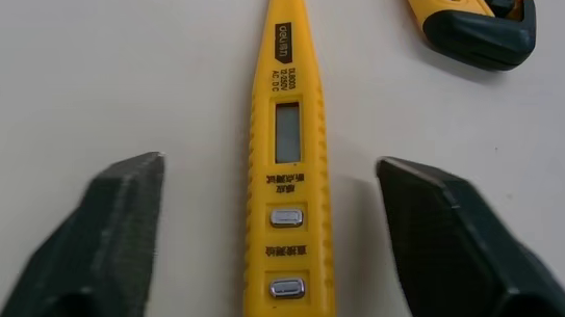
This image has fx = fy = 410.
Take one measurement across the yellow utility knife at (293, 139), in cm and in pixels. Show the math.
True span ≈ 1.8 cm
Endpoints: (250, 139), (325, 139)
Span in pixels = 325 - 250 = 75 px
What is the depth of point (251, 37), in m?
0.12
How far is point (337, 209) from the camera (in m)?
0.10
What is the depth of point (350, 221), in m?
0.10
